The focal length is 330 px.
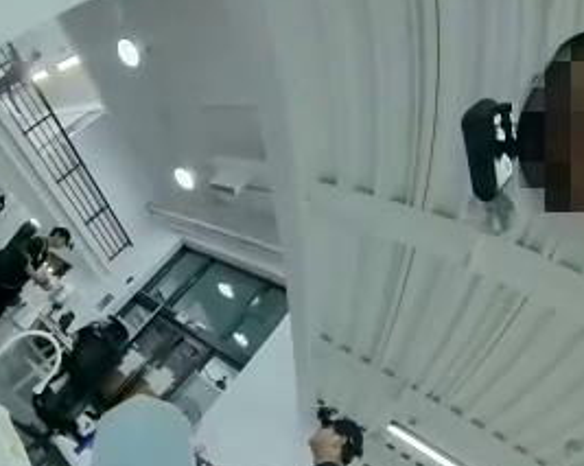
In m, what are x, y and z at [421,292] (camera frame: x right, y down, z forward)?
(0.910, 0.378, 2.417)

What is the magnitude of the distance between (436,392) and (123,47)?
6.570 m

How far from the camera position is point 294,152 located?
1.915m

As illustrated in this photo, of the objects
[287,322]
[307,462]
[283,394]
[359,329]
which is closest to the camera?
[359,329]

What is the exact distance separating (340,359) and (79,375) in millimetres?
2663

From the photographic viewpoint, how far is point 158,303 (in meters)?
6.306

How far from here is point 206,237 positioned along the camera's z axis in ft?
23.823

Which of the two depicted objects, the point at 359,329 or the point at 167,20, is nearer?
the point at 359,329

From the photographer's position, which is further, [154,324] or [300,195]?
[154,324]

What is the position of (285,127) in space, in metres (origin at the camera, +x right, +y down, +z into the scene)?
(-0.017, -0.552, 1.825)

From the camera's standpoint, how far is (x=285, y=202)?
219.4 centimetres

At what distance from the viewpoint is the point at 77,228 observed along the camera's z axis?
19.935 ft

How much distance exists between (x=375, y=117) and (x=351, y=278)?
4.258 ft

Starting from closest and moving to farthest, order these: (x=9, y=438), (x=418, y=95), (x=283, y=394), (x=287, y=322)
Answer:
(x=9, y=438)
(x=418, y=95)
(x=283, y=394)
(x=287, y=322)

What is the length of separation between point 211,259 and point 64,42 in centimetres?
546.7

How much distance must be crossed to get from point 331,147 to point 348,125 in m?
0.179

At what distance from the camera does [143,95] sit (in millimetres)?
6207

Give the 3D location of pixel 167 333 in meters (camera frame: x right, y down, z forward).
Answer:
(-2.307, 1.916, 5.832)

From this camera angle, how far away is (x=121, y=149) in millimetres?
6826

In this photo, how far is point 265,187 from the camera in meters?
6.134

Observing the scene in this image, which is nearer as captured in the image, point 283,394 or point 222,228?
point 283,394

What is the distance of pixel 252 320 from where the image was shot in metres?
6.180

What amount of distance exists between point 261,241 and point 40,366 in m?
4.747
